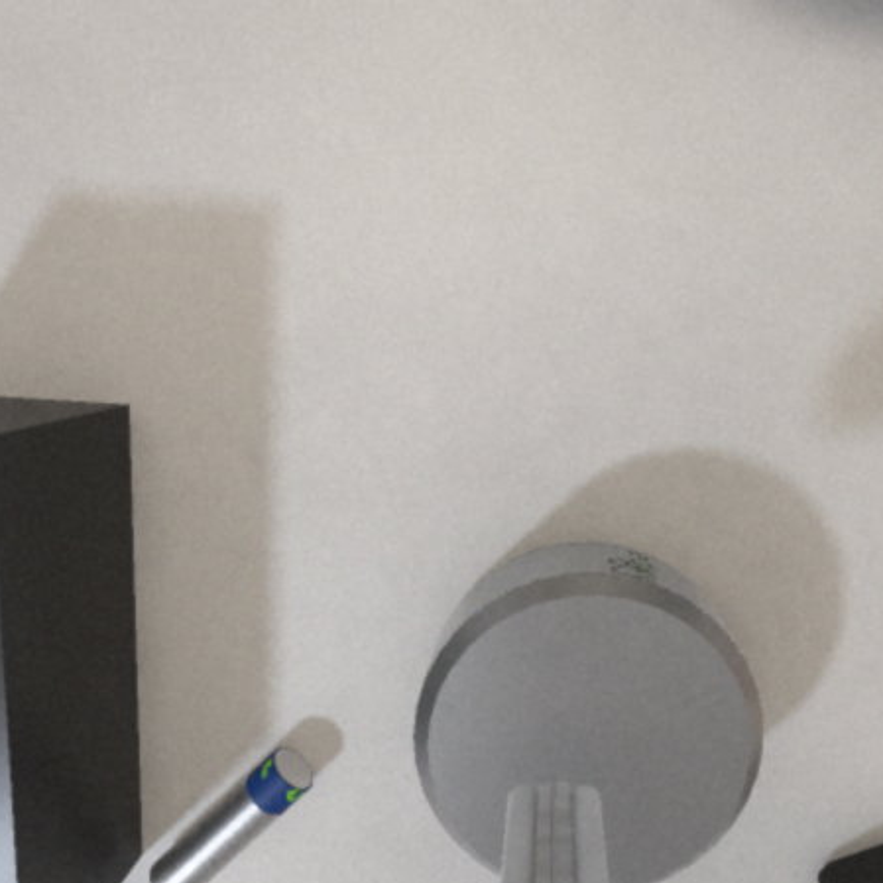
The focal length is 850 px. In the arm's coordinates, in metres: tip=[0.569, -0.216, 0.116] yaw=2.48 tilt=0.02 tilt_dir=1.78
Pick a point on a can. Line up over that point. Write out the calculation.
Can: pixel (590, 708)
Where the gripper would land: (551, 701)
Offset right in the image: about 0.009 m
Offset up in the image: about -0.002 m
Image right, in the arm's axes = (cos(yaw), sin(yaw)) = (cos(2.48), sin(2.48)) = (-0.789, 0.614)
Image up, in the arm's axes = (-sin(yaw), cos(yaw)) = (-0.614, -0.789)
Move = offset right * image right + offset up * image up = 0.009 * (-0.789, 0.614) + (-0.002) * (-0.614, -0.789) = (-0.006, 0.007) m
New position = tip + move = (0.569, -0.216) + (-0.006, 0.007) = (0.563, -0.209) m
Distance to move = sqrt((-0.006)^2 + 0.007^2) = 0.009 m
Lined up before moving (within 0.02 m)? 0.009 < 0.02, so yes
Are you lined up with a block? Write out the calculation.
Block: pixel (28, 667)
Where the gripper would land: (551, 701)
Offset right in the image: about -0.112 m
Offset up in the image: about 0.015 m
Image right, in the arm's axes = (cos(yaw), sin(yaw)) = (cos(2.48), sin(2.48)) = (-0.789, 0.614)
Image up, in the arm's axes = (-sin(yaw), cos(yaw)) = (-0.614, -0.789)
Move = offset right * image right + offset up * image up = -0.112 * (-0.789, 0.614) + 0.015 * (-0.614, -0.789) = (0.079, -0.081) m
New position = tip + move = (0.569, -0.216) + (0.079, -0.081) = (0.648, -0.297) m
Distance to move = sqrt(0.079^2 + (-0.081)^2) = 0.113 m
Lined up (within 0.02 m)? 0.113 >= 0.02, so no
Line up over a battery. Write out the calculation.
Battery: pixel (231, 826)
Where the gripper would land: (551, 701)
Offset right in the image: about -0.086 m
Offset up in the image: about -0.046 m
Image right, in the arm's axes = (cos(yaw), sin(yaw)) = (cos(2.48), sin(2.48)) = (-0.789, 0.614)
Image up, in the arm's axes = (-sin(yaw), cos(yaw)) = (-0.614, -0.789)
Move = offset right * image right + offset up * image up = -0.086 * (-0.789, 0.614) + (-0.046) * (-0.614, -0.789) = (0.096, -0.017) m
New position = tip + move = (0.569, -0.216) + (0.096, -0.017) = (0.665, -0.233) m
Distance to move = sqrt(0.096^2 + (-0.017)^2) = 0.097 m
Lined up before moving (within 0.02 m)? 0.097 >= 0.02, so no
